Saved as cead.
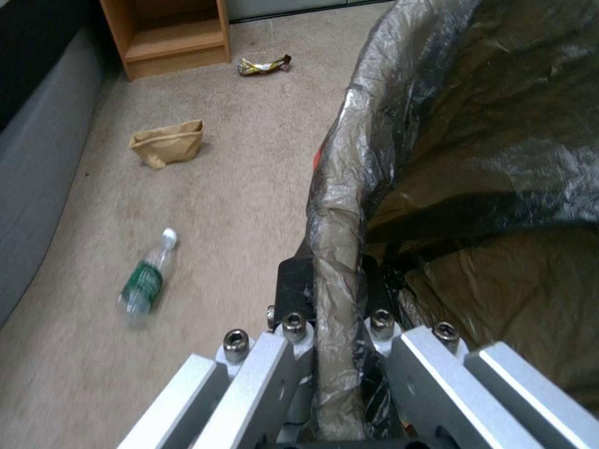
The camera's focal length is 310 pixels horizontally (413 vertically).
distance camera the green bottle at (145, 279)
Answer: It's about 57.1 centimetres away.
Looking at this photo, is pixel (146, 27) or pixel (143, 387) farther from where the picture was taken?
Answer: That would be pixel (146, 27).
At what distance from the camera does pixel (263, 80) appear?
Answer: Approximately 104.2 centimetres.
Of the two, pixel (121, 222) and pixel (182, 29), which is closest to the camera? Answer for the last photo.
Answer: It's pixel (121, 222).
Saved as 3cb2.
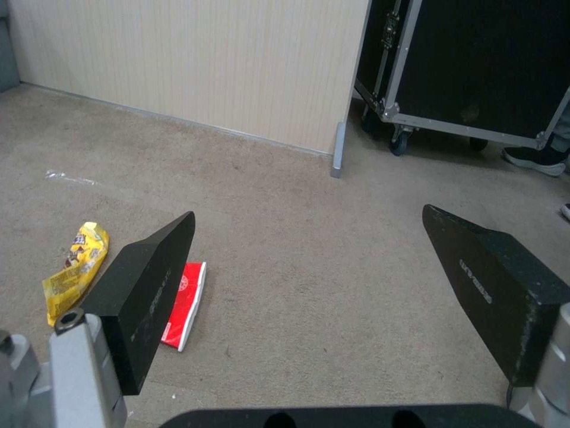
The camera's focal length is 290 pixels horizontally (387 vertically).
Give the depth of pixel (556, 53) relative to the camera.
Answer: Roughly 109.7 centimetres from the viewpoint.
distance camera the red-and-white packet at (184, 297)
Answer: It's roughly 57.2 centimetres from the lens.
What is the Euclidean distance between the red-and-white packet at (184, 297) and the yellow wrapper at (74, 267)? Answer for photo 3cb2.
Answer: About 20.6 centimetres, straight-line.
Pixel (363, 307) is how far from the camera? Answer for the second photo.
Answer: It's about 66.4 centimetres away.
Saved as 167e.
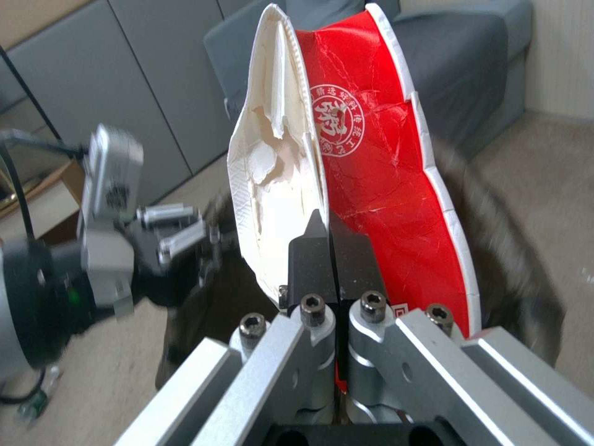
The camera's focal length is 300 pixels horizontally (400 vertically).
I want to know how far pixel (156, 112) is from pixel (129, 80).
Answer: 18.3 centimetres or so.
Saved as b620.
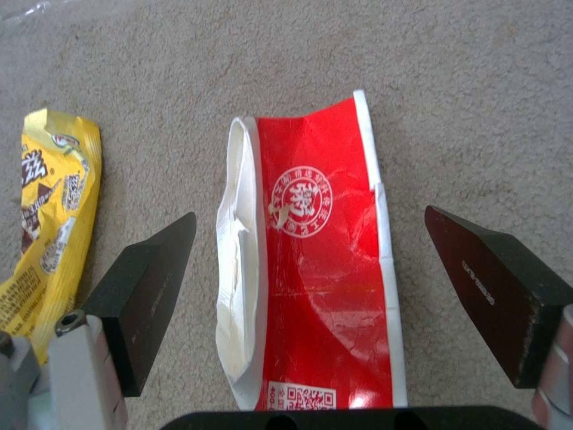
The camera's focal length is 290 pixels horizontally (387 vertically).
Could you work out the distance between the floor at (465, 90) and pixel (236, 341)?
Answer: About 18.8 centimetres, straight-line.
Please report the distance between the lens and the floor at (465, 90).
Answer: The camera is 19.3 centimetres from the floor at (465, 90).
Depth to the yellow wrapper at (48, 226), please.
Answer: I'd estimate 21.8 centimetres.
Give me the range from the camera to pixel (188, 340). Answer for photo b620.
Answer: Maybe 18.2 centimetres.
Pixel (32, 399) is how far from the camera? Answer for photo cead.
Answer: I'd say 51.3 centimetres.
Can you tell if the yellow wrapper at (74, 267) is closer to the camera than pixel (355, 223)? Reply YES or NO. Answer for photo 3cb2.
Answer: YES
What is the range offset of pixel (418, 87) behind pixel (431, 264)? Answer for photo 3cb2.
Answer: Pixel (418, 87) is farther by 32.0 centimetres.
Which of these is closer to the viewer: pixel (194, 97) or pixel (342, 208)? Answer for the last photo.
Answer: pixel (342, 208)
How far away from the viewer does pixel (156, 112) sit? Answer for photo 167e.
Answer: Maybe 177.3 centimetres.
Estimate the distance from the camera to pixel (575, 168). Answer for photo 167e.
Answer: Roughly 78.5 centimetres from the viewpoint.
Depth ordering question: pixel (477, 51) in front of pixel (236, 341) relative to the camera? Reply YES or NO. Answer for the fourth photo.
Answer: NO
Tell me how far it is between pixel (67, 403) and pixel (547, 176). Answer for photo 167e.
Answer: I get 148.2 centimetres.
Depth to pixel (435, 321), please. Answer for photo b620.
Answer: Its depth is about 15.8 centimetres.
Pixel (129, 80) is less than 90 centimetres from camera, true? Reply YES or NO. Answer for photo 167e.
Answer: NO
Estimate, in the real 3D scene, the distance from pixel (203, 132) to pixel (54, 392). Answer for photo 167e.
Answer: They're about 127.9 centimetres apart.
